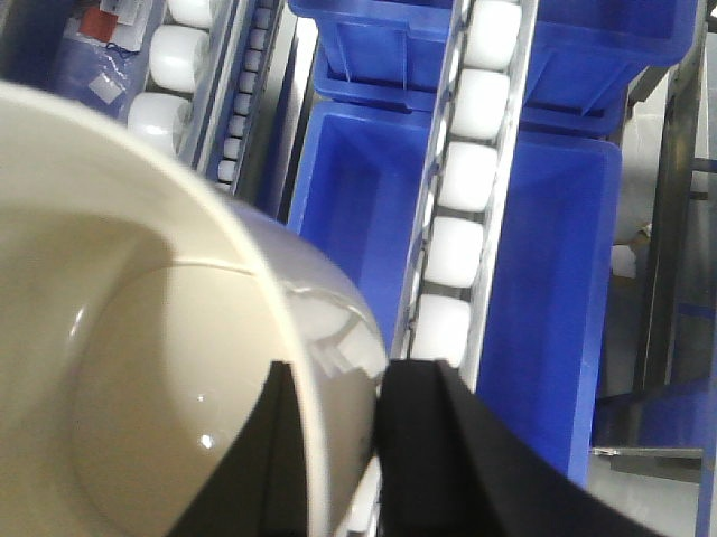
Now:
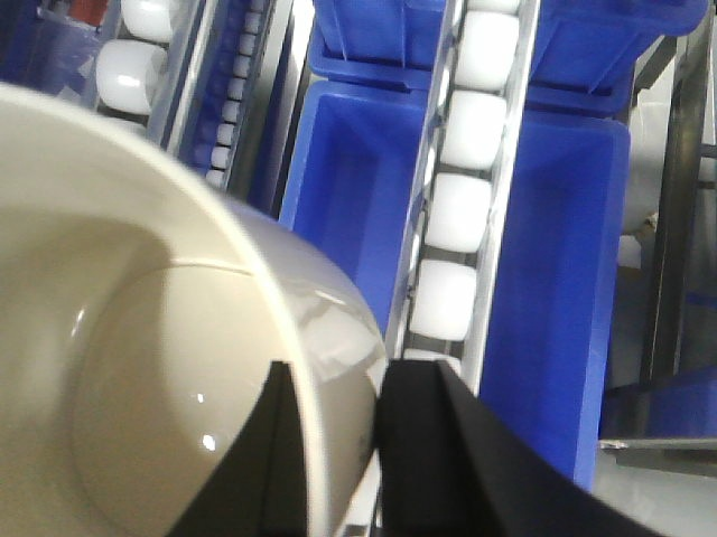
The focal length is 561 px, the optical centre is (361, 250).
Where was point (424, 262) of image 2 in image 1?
[423, 296]
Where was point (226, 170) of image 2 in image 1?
[232, 183]
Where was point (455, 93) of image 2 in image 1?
[451, 143]
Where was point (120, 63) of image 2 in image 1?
[150, 114]
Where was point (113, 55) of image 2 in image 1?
[144, 106]
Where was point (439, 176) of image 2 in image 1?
[437, 218]
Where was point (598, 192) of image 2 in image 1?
[591, 210]
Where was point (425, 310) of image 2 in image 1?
[424, 340]
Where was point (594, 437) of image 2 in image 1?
[585, 445]
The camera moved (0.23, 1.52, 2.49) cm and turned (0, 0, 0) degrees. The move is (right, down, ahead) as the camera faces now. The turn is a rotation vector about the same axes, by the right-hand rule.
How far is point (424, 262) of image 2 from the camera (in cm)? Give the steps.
In image 1: (423, 296)
Lens distortion: small
Without the rotation = (423, 296) rotated by (0, 0, 0) degrees = (423, 296)
Disparity in y = 296 - 262 = 34 px
Pixels from centre = 296 - 250 = 46 px
Depth = (focal length · move down - pixels from centre · move ahead) / disparity = (561 · 1.52 - 46 · 2.49) / 34 = (852.72 - 114.54) / 34 = 738.18 / 34 = 21.7 cm
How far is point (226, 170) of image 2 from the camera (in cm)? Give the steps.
In image 1: (232, 183)
Lens distortion: small
Without the rotation = (232, 183) rotated by (0, 0, 0) degrees = (232, 183)
Disparity in y = 183 - 170 = 13 px
Pixels from centre = 183 - 250 = -67 px
Depth = (focal length · move down - pixels from centre · move ahead) / disparity = (561 · 1.52 - (-67) · 2.49) / 13 = (852.72 - (-166.83)) / 13 = 1019.55 / 13 = 78.4 cm
